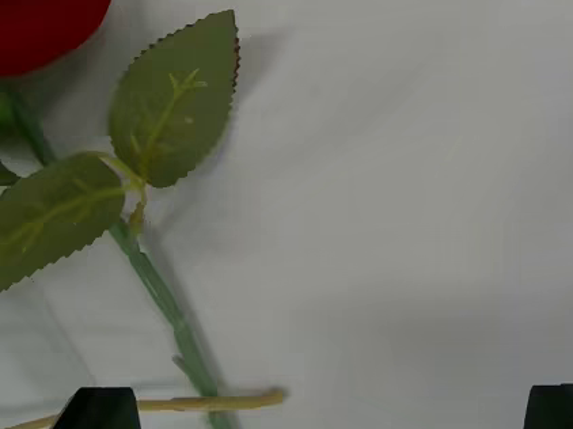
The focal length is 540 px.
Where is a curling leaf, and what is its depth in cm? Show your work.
Position in the image: (177, 101)
Edge pixels: (124, 162), (235, 32)
Span in pixels = √((235 - 124)² + (162 - 32)²) = 171 px
Physical span ≈ 4.8 cm
Distance = focal length · physical span / span in pixels = 540 · 4.8 / 171 = 15.2 cm
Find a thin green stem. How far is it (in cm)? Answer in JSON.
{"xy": [193, 363], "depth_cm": 18.3}
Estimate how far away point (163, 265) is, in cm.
17.6
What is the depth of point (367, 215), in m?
0.17
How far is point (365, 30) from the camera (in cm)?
15.5
